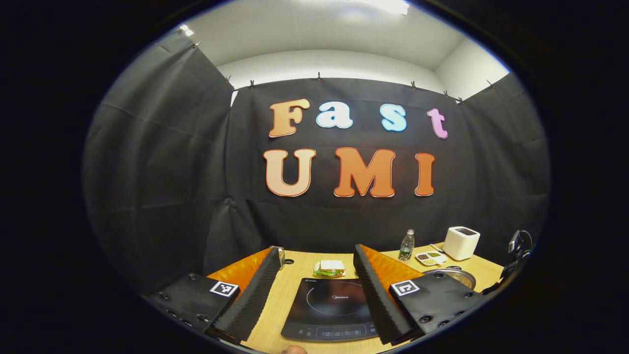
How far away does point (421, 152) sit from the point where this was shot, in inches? I'd say 32.6 in.
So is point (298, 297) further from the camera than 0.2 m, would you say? yes
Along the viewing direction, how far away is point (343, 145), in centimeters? The camera is 88.0 cm from point (343, 145).
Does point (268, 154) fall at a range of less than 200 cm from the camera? yes
